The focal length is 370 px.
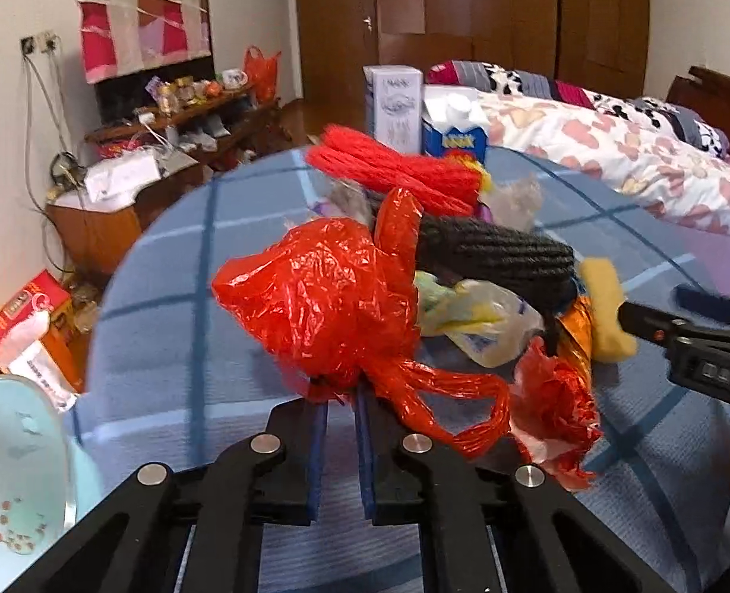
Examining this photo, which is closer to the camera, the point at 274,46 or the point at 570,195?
the point at 570,195

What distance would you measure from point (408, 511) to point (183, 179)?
4.601ft

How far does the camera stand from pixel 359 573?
0.376 ft

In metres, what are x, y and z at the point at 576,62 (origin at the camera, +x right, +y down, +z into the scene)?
(2.000, -2.110, 2.449)

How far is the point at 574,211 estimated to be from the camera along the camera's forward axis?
0.36 metres

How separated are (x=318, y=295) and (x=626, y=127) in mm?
1567

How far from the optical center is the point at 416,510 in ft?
0.22

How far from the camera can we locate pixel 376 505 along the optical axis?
6.5 centimetres

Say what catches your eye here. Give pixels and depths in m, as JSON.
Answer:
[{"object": "red plastic bag", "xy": [328, 303], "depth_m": 0.090}, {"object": "blue checked cloth", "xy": [197, 273], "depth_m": 0.268}]

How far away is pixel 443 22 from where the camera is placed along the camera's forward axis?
8.167 ft

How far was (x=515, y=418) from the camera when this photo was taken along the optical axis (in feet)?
0.50

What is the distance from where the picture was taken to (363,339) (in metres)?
0.10

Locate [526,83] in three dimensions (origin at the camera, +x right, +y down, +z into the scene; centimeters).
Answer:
(77.7, -98.4, 139.0)

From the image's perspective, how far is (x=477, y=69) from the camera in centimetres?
140.4

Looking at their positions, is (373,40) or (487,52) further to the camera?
(373,40)

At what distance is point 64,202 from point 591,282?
4.727ft

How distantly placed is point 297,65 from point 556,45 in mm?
2706

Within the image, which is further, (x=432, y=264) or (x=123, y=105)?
(x=123, y=105)
